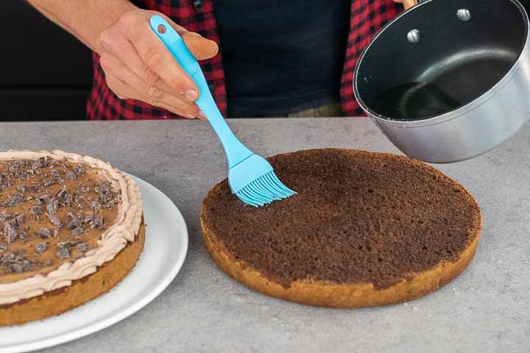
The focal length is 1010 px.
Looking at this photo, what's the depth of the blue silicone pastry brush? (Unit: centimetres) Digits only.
90

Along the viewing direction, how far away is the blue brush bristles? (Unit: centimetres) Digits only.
89

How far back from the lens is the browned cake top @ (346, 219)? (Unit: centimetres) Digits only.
86

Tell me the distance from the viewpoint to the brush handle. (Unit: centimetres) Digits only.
88

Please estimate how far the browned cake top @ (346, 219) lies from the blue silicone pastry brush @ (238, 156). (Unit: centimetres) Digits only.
12

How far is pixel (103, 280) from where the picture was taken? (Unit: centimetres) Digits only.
79

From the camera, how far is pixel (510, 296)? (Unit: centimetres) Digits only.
81

